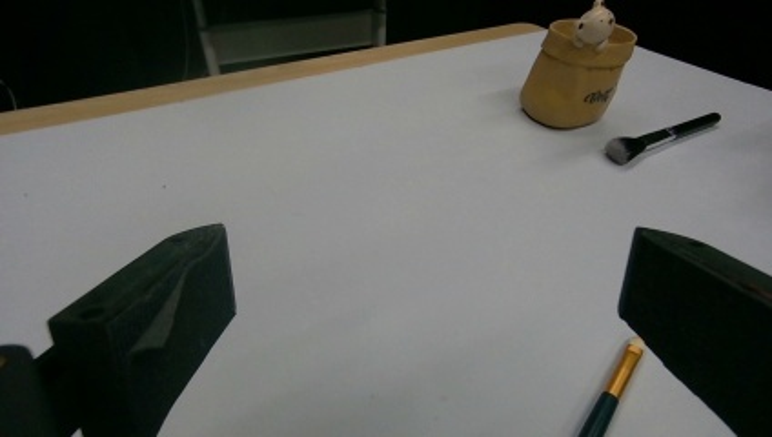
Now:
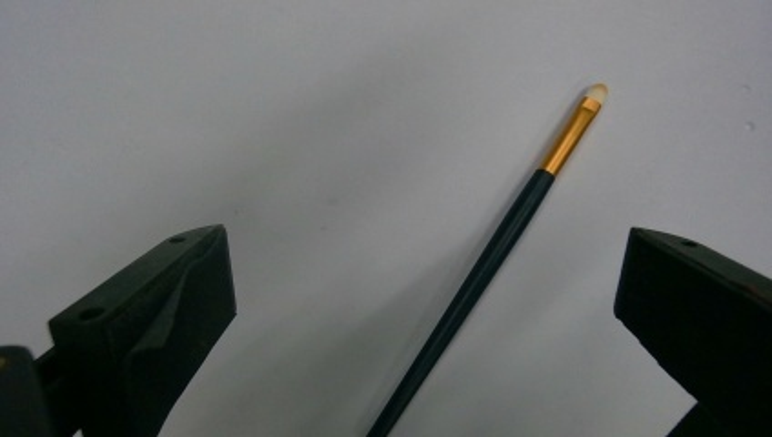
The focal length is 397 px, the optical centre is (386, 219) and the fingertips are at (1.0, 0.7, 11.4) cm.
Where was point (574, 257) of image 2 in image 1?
out of view
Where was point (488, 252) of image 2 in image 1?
out of view
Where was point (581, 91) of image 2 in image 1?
[625, 340]
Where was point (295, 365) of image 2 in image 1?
out of view
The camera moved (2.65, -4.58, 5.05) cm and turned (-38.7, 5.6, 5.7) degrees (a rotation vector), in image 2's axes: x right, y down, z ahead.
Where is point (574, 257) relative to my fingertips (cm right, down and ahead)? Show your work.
In image 1: out of view, so can't triangulate
Estimated depth ≈ 14.2 cm
Right of the camera = (x − centre x) × depth / focal length = (574 − 386) × 14.2 / 397 = 6.7 cm
Down from the camera = (y − centre y) × depth / focal length = (257 − 219) × 14.2 / 397 = 1.4 cm
From the fingertips = (right, down, depth) − fingertips = (6.7, 1.4, 14.2) − (1.0, 0.7, 11.4) = (5.7, 0.7, 2.8) cm
Between the fingers? no
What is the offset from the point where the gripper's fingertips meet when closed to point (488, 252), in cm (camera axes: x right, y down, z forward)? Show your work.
In image 1: out of view, so can't triangulate
Estimated depth ≈ 13.7 cm
Right of the camera = (x − centre x) × depth / focal length = (488 − 386) × 13.7 / 397 = 3.5 cm
Down from the camera = (y − centre y) × depth / focal length = (252 − 219) × 13.7 / 397 = 1.1 cm
From the fingertips = (right, down, depth) − fingertips = (3.5, 1.1, 13.7) − (1.0, 0.7, 11.4) = (2.5, 0.4, 2.3) cm
Between the fingers? no
